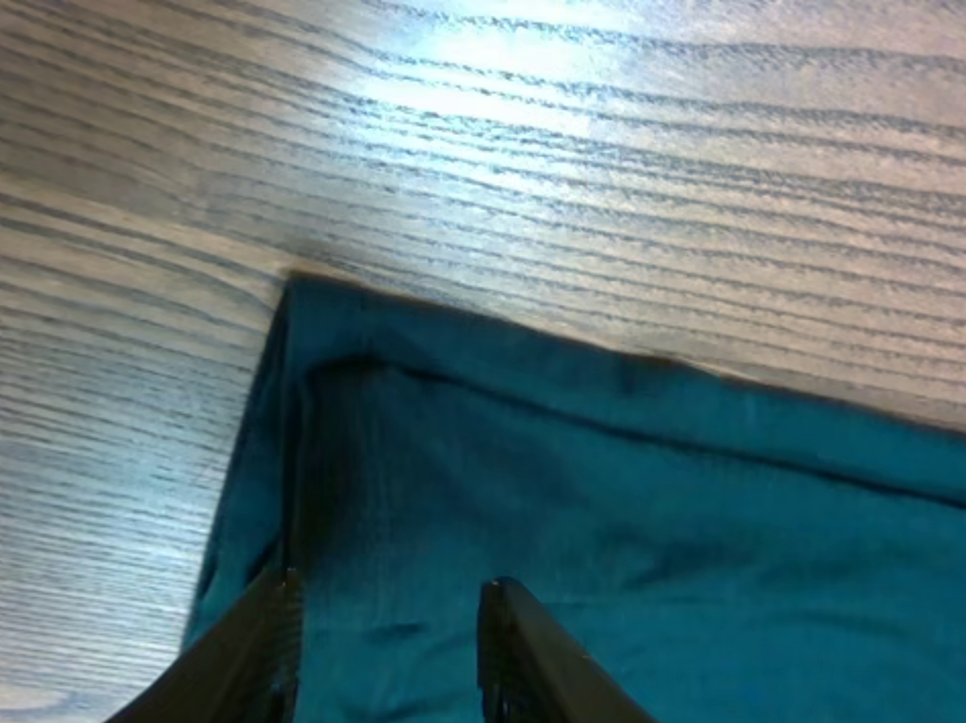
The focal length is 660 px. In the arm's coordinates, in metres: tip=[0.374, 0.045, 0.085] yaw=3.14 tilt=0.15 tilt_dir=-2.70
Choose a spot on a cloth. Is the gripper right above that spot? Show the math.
Cloth: at (775, 542)
Where the gripper would land: (348, 367)
Offset right in the image ≈ 0.138 m
Offset up in the image ≈ -0.067 m
Image right, in the arm's axes = (cos(yaw), sin(yaw)) = (cos(3.14), sin(3.14)) = (-1.000, 0.002)
Image up, in the arm's axes = (-sin(yaw), cos(yaw)) = (-0.002, -1.000)
Move = offset right × image right + offset up × image up = 0.138 × (-1.000, 0.002) + (-0.067) × (-0.002, -1.000) = (-0.138, 0.067) m
New position = tip + move = (0.374, 0.045) + (-0.138, 0.067) = (0.236, 0.112) m
Distance to move = √((-0.138)² + 0.067²) = 0.153 m
Lined up (within 0.02 m)? 0.153 ≥ 0.02, so no
